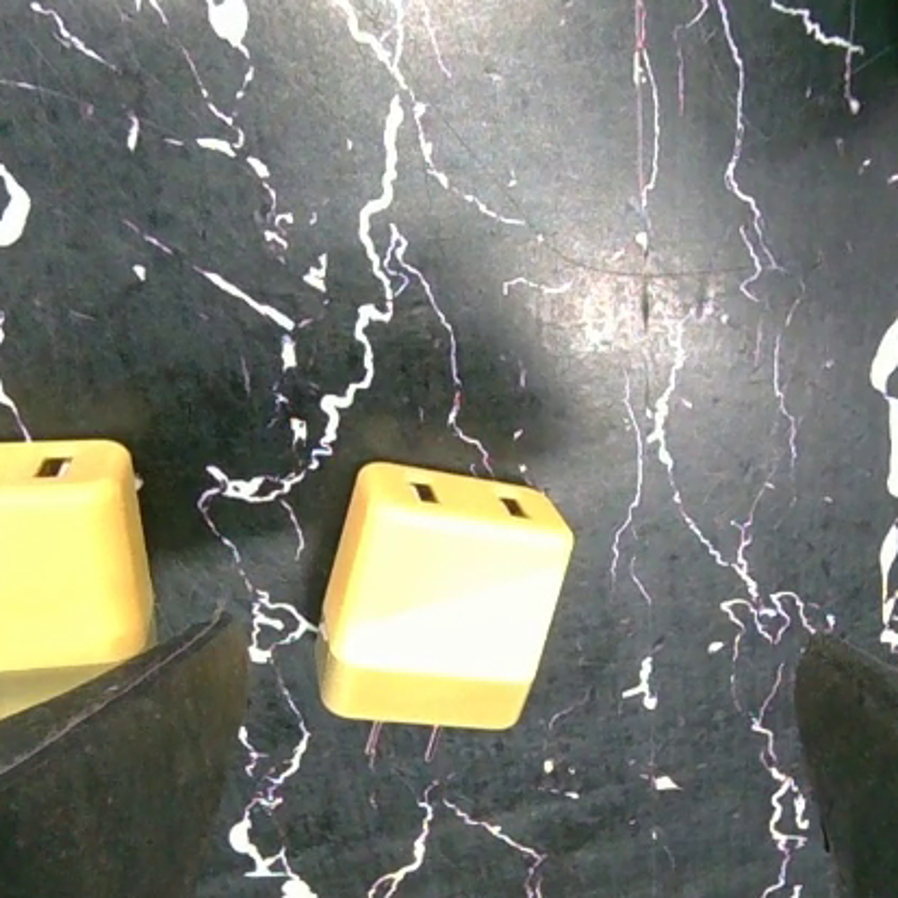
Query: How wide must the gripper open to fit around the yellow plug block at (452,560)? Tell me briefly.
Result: Probably around 42 mm.
